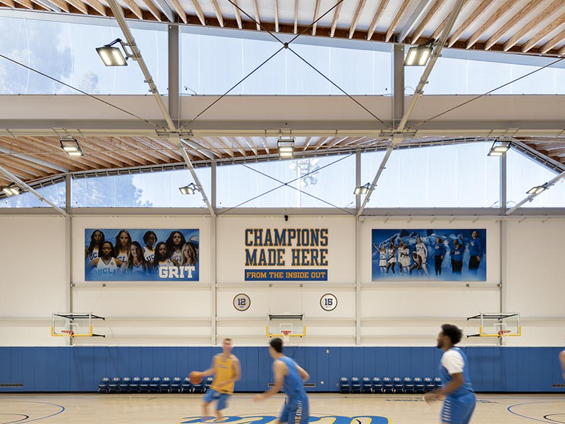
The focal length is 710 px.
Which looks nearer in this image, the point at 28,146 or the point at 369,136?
the point at 369,136

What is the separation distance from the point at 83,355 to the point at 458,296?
15.5 m

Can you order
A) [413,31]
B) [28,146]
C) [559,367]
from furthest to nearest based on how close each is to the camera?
[559,367]
[28,146]
[413,31]

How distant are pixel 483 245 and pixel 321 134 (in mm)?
12548

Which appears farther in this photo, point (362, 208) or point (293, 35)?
point (362, 208)

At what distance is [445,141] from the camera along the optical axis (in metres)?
28.7

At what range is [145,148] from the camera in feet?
86.2

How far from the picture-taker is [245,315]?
28.6m

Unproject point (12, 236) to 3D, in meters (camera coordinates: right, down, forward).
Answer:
(-11.17, 1.04, 28.84)

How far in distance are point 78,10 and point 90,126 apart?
322 cm

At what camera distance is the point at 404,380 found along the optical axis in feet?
92.5

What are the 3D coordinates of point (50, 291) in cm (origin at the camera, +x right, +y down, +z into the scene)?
(-952, 325, 2868)

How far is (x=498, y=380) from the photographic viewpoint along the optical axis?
93.7 feet

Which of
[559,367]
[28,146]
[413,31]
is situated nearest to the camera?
[413,31]

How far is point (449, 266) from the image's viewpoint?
95.4ft

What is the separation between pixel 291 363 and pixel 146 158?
19.6 meters

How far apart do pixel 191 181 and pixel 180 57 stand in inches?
402

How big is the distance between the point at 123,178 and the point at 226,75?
11.0m

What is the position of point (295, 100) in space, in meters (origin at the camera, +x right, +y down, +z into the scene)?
(0.35, -3.05, 19.46)

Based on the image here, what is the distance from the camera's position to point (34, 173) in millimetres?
27935

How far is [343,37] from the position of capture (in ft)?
61.3

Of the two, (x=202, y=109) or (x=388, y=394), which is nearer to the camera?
(x=202, y=109)

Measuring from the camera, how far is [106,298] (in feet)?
93.7
